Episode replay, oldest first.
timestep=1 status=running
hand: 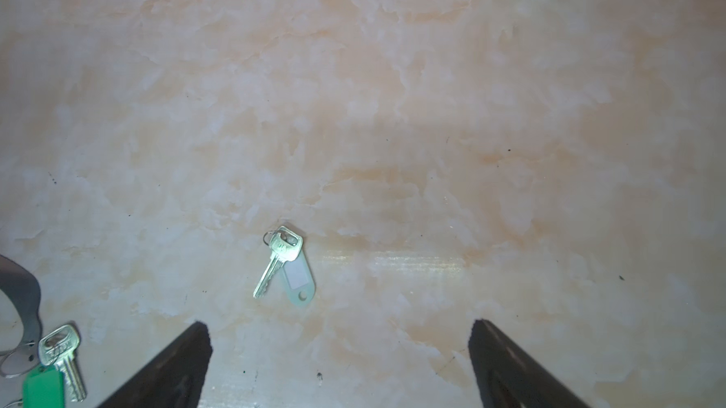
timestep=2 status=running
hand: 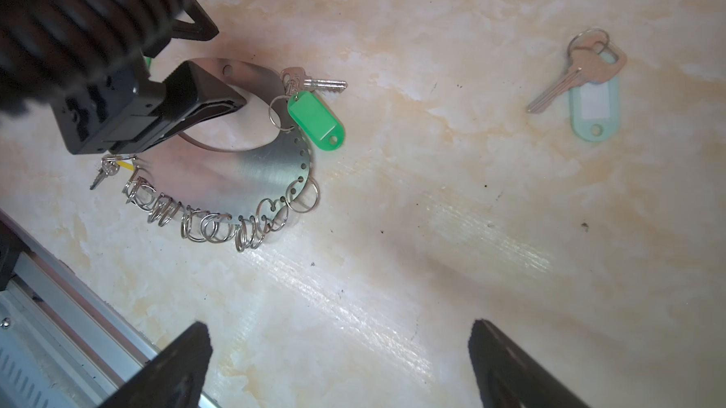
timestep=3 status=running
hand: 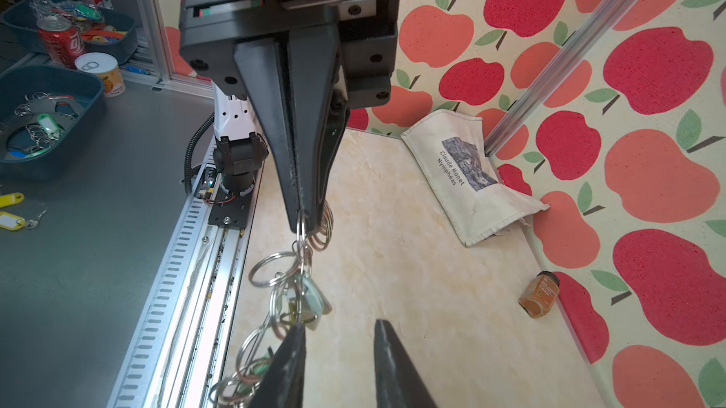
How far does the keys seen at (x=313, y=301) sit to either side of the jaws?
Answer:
The horizontal offset in the image from the tool tip to the keys seen at (x=313, y=301) is 0.4 in to the left.
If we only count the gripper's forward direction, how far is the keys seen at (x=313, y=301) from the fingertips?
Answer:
The approach-axis offset between the TCP and the keys seen at (x=313, y=301) is 1.2 in.
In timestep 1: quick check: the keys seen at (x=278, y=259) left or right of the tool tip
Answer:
In the photo, the keys seen at (x=278, y=259) is found to the left of the gripper.
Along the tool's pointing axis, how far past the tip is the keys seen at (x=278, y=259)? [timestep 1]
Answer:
Moving straight along its axis, the tool tip reaches the level of the keys seen at (x=278, y=259) after 4.0 in.
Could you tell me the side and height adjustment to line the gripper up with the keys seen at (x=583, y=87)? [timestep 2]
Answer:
The in-plane displacement between the gripper axis and the keys seen at (x=583, y=87) amounts to 5.7 in to the right and 2.4 in up.
